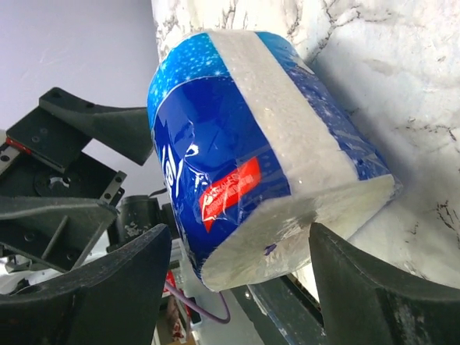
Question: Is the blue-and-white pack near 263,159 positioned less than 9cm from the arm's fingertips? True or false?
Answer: True

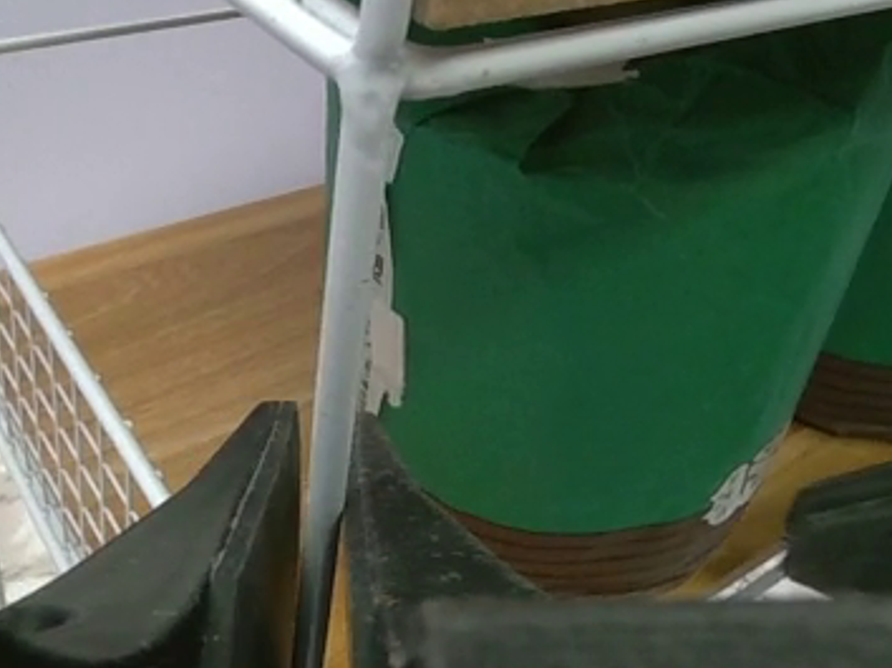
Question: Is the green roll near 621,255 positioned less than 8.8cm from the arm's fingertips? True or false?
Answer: True

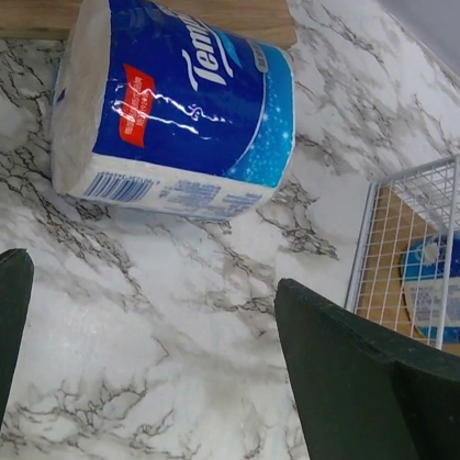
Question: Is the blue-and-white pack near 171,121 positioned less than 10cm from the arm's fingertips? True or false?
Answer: True

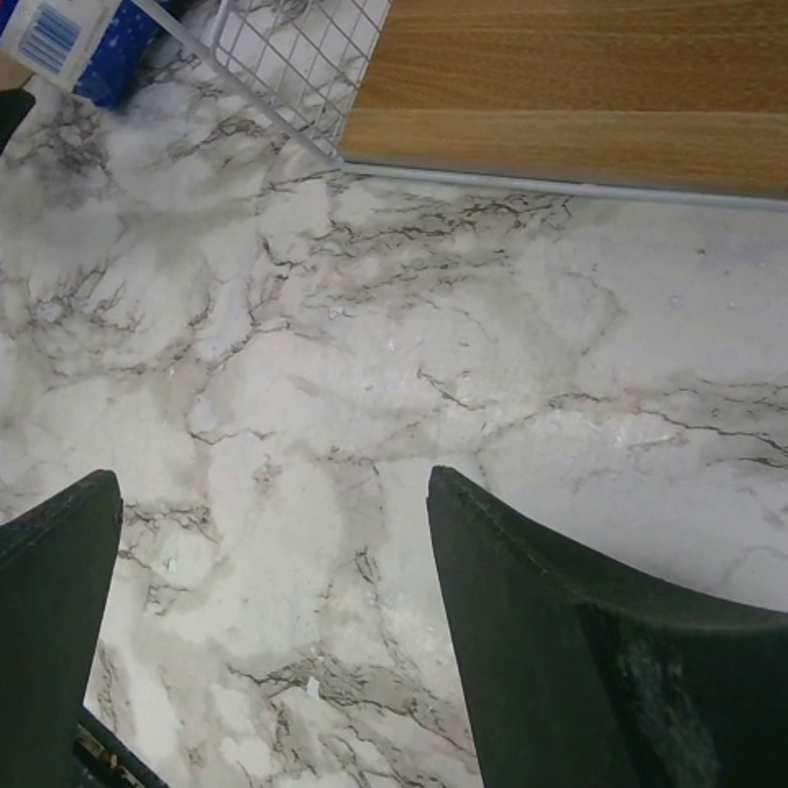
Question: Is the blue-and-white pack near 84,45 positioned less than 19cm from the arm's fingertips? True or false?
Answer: False

